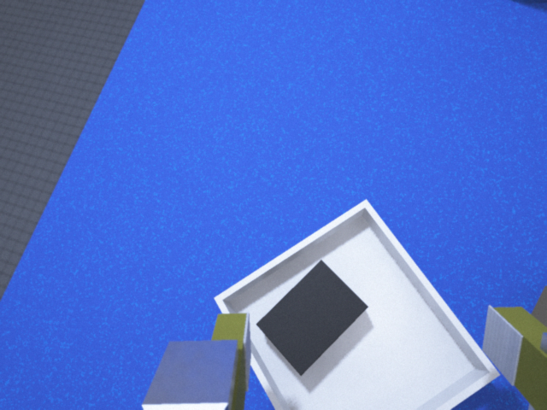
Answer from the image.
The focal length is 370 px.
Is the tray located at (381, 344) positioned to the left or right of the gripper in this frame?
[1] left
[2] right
2

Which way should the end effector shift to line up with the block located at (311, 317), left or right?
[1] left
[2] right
1

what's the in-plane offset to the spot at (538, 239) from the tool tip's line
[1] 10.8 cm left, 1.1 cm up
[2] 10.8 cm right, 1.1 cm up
2

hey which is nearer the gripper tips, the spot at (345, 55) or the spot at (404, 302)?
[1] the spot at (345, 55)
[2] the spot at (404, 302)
2

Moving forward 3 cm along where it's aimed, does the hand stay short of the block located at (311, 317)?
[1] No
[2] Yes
2

